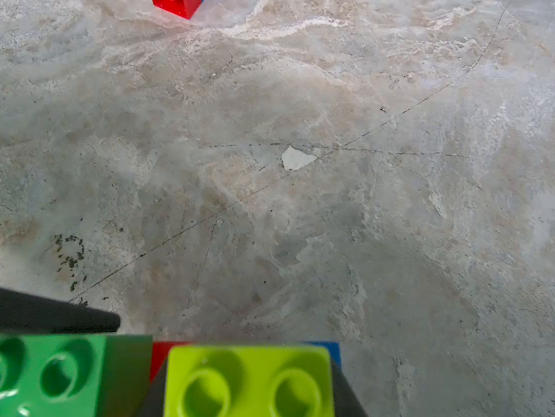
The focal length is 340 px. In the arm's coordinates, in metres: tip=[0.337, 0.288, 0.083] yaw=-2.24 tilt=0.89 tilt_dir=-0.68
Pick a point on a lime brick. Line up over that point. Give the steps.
Lime brick: pixel (249, 398)
Going straight down, the gripper lands at: (243, 367)
Offset right in the image ≈ 0.000 m
Offset up in the image ≈ -0.003 m
Image right, in the arm's axes = (cos(yaw), sin(yaw)) = (cos(-2.24), sin(-2.24)) = (-0.620, -0.784)
Image up, in the arm's axes = (-sin(yaw), cos(yaw)) = (0.784, -0.620)
Move = offset right × image right + offset up × image up = 0.000 × (-0.620, -0.784) + (-0.003) × (0.784, -0.620) = (-0.002, 0.002) m
Target = tip + move = (0.337, 0.288) + (-0.002, 0.002) = (0.335, 0.290) m
Length of the move = √((-0.002)² + 0.002²) = 0.003 m
Lined up before moving (within 0.02 m)? 0.003 < 0.02, so yes
